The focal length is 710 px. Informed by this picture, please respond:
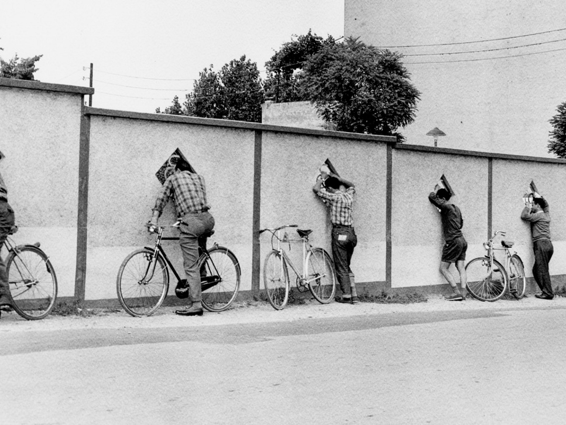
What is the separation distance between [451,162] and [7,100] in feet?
27.0

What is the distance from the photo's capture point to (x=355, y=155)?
12.0m

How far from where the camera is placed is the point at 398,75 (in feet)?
102

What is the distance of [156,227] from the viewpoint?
356 inches

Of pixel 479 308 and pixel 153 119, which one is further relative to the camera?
pixel 479 308

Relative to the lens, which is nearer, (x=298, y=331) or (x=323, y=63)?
(x=298, y=331)

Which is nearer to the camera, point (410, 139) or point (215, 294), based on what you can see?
point (215, 294)

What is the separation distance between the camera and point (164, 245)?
975 centimetres

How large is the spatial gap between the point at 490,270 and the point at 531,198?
7.73ft

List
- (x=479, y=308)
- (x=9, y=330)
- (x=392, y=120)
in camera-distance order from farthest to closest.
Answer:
(x=392, y=120)
(x=479, y=308)
(x=9, y=330)

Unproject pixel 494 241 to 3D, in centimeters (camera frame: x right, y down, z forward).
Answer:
(423, 57, 1421)

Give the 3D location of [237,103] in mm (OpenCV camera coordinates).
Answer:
(-3625, -8757, 57078)

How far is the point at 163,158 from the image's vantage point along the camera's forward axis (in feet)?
31.6

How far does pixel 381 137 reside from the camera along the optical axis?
12.2 meters

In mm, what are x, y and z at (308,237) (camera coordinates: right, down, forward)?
(398, 388, 11213)

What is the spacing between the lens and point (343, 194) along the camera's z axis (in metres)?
11.2

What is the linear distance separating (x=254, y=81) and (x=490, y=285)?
1789 inches

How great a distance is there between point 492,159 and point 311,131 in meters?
4.76

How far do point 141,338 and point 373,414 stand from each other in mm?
3068

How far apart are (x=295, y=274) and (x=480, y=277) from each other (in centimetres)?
446

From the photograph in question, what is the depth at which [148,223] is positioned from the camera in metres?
9.06

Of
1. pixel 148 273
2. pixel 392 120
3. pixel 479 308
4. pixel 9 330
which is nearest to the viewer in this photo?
pixel 9 330

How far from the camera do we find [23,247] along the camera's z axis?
26.7ft
